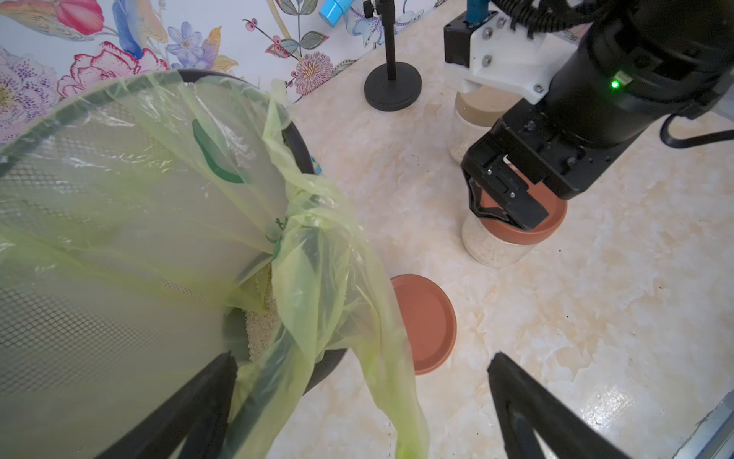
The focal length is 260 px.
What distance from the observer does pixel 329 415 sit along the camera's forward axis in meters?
0.31

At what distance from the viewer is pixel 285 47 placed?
460 mm

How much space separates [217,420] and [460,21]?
0.25m

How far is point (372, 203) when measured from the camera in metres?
0.41

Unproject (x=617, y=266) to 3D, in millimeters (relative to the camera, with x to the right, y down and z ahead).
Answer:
(326, 51, 328)

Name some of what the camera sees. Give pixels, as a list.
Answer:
- yellow-green bag [317,246]
- bin [297,140]

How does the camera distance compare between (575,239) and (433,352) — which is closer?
(433,352)

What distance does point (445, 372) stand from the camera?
1.024ft

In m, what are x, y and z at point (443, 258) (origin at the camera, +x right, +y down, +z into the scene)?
(0.113, 0.046, 0.365)

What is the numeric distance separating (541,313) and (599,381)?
0.08 meters

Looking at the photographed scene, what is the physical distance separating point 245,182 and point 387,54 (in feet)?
1.21

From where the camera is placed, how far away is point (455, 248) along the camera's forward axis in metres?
0.37

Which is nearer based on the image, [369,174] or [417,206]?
[417,206]

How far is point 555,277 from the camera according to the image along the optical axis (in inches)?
13.15

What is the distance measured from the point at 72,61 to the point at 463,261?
561mm

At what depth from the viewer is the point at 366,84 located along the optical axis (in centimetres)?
50.8

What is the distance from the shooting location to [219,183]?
0.21 m

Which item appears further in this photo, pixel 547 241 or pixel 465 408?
pixel 547 241
